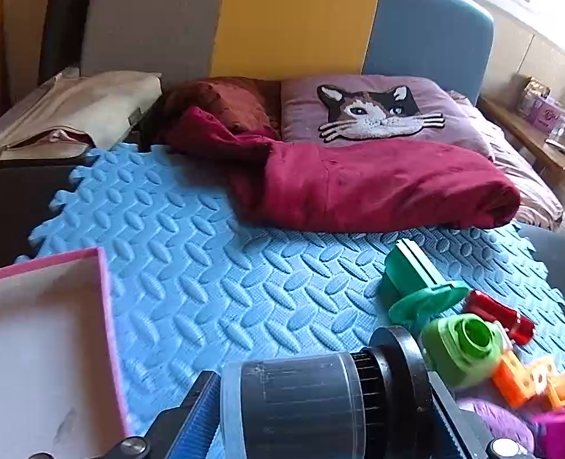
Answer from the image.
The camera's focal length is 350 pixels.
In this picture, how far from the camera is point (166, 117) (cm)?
That's 63.3 cm.
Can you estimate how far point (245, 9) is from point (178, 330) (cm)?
Estimated: 80.8 cm.
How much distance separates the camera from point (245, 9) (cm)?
I'd estimate 74.1 cm.
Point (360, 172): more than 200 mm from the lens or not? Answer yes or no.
yes
